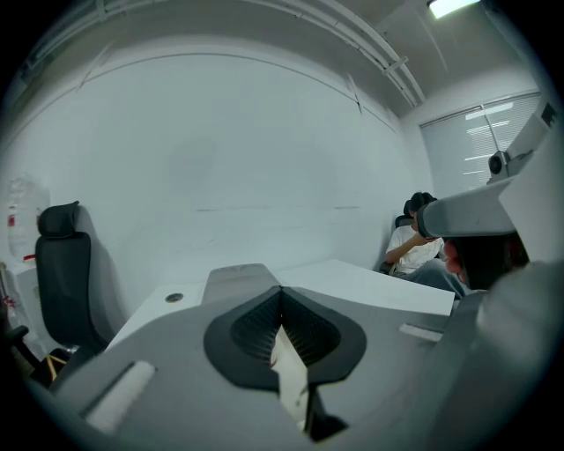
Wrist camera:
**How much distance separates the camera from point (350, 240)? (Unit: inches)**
The z-distance from the camera to point (350, 240) is 32.1 inches.

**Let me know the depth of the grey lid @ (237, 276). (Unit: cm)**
Relative to the camera, the grey lid @ (237, 276) sits at a depth of 38.1 centimetres.

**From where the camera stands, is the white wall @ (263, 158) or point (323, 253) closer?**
From the camera's viewpoint, the closer of the white wall @ (263, 158) and point (323, 253) is the white wall @ (263, 158).

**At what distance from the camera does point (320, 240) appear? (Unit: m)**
The camera is separated from point (320, 240) by 0.722 metres.

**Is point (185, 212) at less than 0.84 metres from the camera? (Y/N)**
Y.

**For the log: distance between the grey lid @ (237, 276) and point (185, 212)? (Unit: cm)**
Between the grey lid @ (237, 276) and point (185, 212), the distance is 34.0 centimetres.

